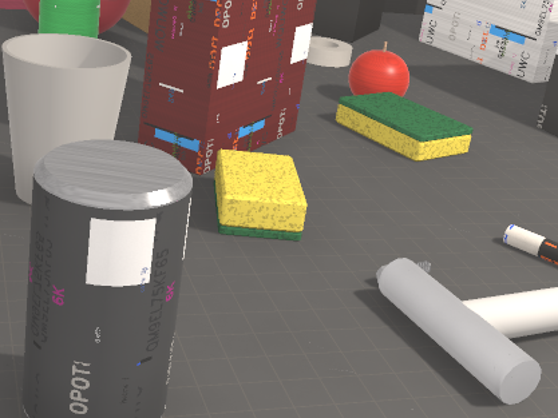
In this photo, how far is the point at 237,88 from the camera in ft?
2.28

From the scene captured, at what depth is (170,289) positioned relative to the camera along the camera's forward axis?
0.38m

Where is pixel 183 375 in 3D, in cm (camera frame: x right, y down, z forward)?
(-4.8, 8.4, 45.2)

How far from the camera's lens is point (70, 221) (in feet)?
1.14

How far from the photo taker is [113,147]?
388mm

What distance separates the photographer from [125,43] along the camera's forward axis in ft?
3.32

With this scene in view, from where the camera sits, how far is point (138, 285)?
14.25 inches

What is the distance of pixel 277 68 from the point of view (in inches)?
29.35

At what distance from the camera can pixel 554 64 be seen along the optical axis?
912 millimetres

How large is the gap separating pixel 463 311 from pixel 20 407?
24.0cm

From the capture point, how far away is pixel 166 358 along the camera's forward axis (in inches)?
15.63

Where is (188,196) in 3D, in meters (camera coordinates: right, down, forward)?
(-0.037, -0.005, 0.368)

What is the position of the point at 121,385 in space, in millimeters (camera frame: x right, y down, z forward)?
(-67, 74, 380)
